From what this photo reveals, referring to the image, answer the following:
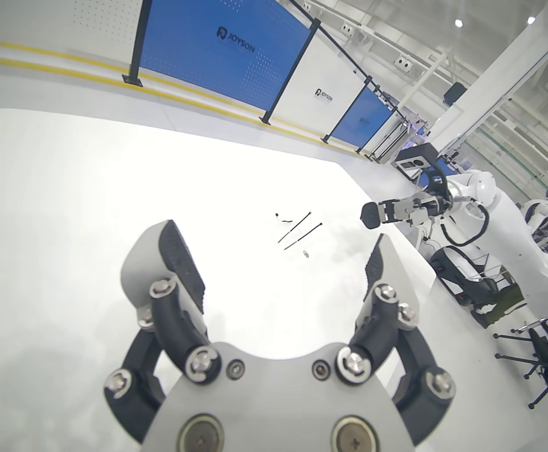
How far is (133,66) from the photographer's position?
1468mm

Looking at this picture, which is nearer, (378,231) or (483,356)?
(378,231)

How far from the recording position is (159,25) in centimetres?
135.1

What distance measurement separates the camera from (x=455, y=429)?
1.108m

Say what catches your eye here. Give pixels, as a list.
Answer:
- zip ties [294, 228]

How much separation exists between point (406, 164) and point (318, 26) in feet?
7.768

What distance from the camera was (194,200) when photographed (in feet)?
1.073

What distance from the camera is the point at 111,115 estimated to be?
1.243 meters

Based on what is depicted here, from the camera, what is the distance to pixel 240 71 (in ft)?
6.261

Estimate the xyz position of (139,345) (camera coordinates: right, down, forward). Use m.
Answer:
(-0.055, 0.046, 0.076)

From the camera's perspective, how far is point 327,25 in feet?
13.672

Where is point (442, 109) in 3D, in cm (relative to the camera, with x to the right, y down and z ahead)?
(351.8, -253.1, 420.0)

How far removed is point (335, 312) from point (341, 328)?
0.024 metres

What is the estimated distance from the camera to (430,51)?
4.011m

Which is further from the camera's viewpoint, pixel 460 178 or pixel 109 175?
pixel 460 178

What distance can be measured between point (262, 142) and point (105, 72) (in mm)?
1389

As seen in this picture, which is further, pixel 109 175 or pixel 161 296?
pixel 109 175

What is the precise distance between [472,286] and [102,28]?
4184 mm
